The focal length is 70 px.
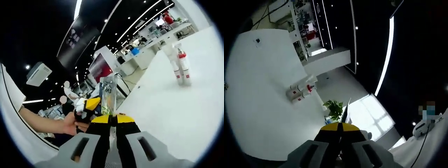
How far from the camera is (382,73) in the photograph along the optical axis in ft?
5.931

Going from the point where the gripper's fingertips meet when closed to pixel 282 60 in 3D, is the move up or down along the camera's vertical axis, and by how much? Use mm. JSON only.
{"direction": "up", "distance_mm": 238}

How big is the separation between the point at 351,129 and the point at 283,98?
12.88 inches

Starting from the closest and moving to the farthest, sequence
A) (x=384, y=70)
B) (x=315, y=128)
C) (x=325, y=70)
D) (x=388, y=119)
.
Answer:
1. (x=315, y=128)
2. (x=384, y=70)
3. (x=388, y=119)
4. (x=325, y=70)

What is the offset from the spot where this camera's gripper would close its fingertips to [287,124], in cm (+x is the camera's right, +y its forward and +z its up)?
(-19.9, 8.4, -9.0)

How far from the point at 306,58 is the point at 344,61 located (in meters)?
1.596

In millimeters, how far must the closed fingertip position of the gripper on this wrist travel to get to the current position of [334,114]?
1133

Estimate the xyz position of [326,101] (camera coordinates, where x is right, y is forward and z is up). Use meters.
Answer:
(-0.532, 2.912, -0.520)

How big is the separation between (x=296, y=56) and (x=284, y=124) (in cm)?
89.6

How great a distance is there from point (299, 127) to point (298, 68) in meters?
0.664

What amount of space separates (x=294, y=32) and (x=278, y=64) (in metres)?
2.080

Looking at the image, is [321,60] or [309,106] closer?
[309,106]

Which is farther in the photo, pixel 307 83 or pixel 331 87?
pixel 331 87

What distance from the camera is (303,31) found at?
297.1 cm

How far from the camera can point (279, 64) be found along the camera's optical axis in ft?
1.004

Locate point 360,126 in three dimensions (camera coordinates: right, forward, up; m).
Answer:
(0.746, 2.231, -1.297)

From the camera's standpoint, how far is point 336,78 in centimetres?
361.3

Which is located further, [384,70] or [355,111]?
[355,111]

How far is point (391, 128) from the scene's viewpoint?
192.8 cm

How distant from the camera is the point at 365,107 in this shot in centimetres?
263.7

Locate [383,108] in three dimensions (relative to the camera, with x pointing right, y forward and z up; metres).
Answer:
(1.772, 2.494, -0.795)

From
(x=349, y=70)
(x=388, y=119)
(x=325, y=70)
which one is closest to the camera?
(x=388, y=119)

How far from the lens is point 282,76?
12.54 inches

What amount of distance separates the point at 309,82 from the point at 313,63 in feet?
8.350

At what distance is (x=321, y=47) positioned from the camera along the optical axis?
5.478 meters

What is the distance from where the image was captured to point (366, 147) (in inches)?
1.83

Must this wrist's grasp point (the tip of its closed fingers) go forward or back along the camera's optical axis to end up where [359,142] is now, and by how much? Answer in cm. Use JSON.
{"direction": "back", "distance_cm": 7.1}
